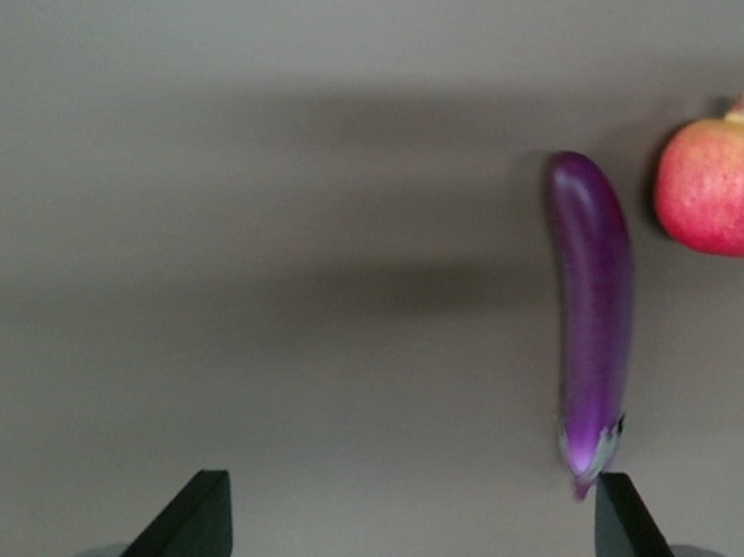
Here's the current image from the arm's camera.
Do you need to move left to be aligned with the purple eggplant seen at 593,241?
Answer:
No
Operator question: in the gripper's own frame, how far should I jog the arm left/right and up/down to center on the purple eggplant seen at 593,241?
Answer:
Right by 0.087 metres; up by 0.052 metres
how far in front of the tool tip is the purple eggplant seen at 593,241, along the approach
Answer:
0.185 metres
